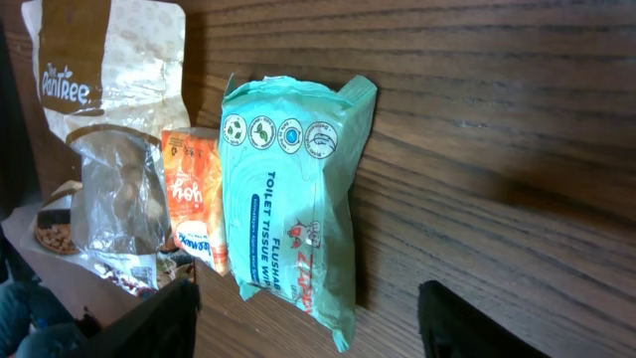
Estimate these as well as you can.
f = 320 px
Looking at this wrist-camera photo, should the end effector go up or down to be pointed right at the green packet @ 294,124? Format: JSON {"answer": "up"}
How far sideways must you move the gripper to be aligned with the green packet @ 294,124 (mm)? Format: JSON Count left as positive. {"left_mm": 8}
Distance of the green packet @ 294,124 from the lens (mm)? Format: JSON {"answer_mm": 128}
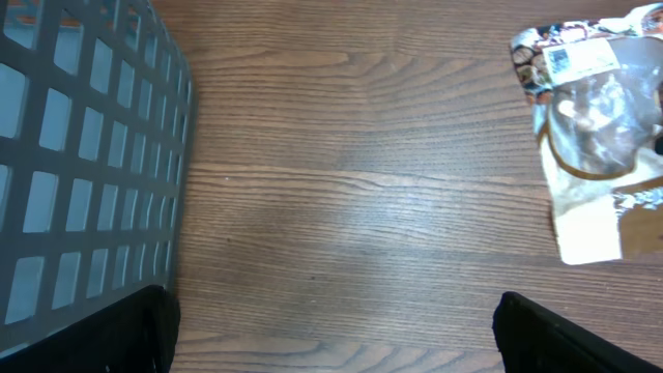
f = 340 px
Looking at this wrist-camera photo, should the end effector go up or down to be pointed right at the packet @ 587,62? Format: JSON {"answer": "up"}
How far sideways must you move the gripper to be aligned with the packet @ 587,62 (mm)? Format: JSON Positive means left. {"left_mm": -262}
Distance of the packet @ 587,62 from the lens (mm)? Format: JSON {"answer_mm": 342}
